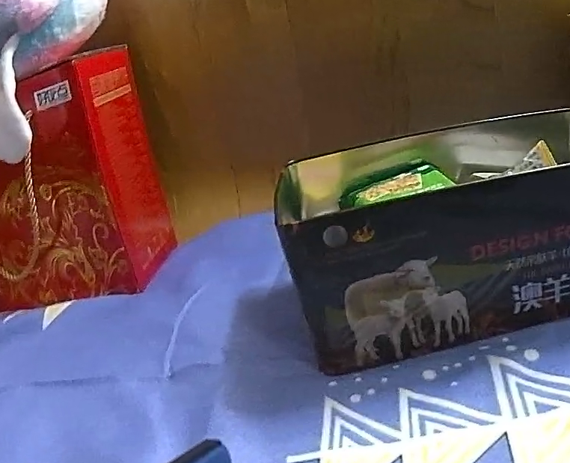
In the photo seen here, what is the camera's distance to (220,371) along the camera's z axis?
30.0 centimetres

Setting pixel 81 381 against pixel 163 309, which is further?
pixel 163 309

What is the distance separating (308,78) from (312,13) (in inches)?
2.37

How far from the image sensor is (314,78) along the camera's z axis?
0.49m

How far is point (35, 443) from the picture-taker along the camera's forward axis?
11.51 inches

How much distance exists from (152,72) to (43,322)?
24.3 centimetres

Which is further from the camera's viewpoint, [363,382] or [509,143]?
[509,143]

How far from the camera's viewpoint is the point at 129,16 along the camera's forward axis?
48.9 centimetres

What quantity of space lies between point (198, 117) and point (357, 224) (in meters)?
0.32

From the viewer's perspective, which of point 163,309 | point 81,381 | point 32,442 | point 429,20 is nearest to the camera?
point 32,442

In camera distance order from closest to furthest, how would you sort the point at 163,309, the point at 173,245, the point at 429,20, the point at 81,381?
the point at 81,381 < the point at 163,309 < the point at 429,20 < the point at 173,245

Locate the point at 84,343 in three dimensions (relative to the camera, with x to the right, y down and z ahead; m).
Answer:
(-0.147, 0.074, 0.378)

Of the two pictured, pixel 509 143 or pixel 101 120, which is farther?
pixel 101 120

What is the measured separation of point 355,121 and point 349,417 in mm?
323

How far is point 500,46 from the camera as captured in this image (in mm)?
455

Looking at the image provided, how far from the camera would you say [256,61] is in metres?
0.49

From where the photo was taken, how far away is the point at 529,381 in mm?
229

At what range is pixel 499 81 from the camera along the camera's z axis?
46.8 centimetres

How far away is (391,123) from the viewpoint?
503mm

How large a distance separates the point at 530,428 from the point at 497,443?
16mm

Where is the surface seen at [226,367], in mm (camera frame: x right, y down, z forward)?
(-34, 74, 301)

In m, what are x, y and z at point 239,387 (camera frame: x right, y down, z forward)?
(-0.025, 0.080, 0.282)

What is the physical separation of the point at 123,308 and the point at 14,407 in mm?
114
